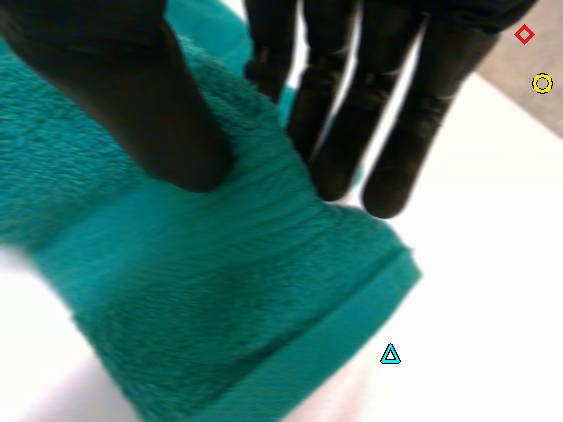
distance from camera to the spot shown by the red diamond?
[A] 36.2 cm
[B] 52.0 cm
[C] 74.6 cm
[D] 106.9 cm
[B] 52.0 cm
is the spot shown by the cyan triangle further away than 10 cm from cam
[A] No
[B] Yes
[B] Yes
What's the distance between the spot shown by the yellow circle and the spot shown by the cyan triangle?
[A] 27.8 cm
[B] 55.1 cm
[B] 55.1 cm
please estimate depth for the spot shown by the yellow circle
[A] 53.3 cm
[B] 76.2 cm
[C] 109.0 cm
[A] 53.3 cm
